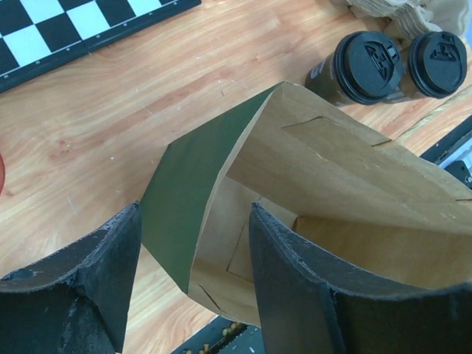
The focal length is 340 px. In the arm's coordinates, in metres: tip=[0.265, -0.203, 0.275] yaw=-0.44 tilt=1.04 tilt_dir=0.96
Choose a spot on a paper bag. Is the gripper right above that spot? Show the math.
Paper bag: pixel (284, 155)
Spot straight below the gripper: (133, 210)
Gap right in the image ≈ 0.094 m
Gap up in the image ≈ 0.043 m
Image right, in the arm's axes = (cos(yaw), sin(yaw)) = (cos(-0.44), sin(-0.44)) = (0.905, -0.426)
Image up, in the arm's axes = (-sin(yaw), cos(yaw)) = (0.426, 0.905)
Move = gap right · image right + gap up · image up = 0.094 · (0.905, -0.426) + 0.043 · (0.426, 0.905) = (0.103, -0.001) m
Goal = tip + move = (0.265, -0.203) + (0.103, -0.001) = (0.368, -0.204) m
Distance to move = √(0.103² + (-0.001)²) = 0.103 m
Lined up (within 0.02 m)? 0.103 ≥ 0.02, so no
